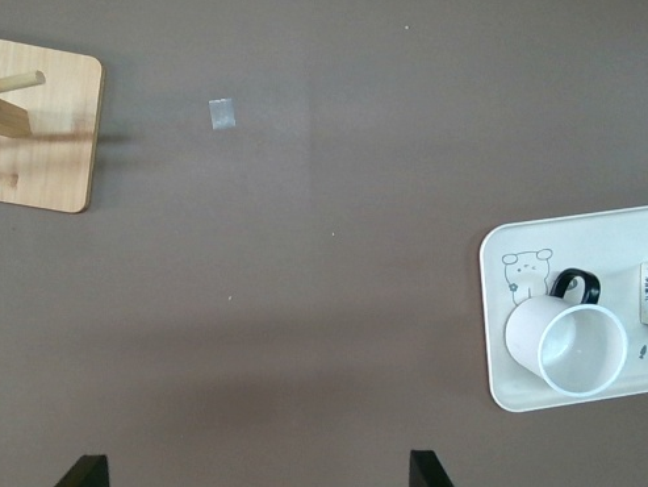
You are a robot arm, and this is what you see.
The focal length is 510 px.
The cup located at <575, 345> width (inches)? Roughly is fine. About 4 in, judging by the image.
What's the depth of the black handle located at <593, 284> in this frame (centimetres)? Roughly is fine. It's roughly 52 cm from the lens.
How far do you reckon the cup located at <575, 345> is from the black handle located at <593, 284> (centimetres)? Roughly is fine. That's roughly 10 cm.
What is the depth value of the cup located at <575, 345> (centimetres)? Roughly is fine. The depth is 59 cm.
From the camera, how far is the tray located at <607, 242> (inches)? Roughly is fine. Roughly 23 in.
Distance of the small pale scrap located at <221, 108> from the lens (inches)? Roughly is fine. Looks like 21 in.
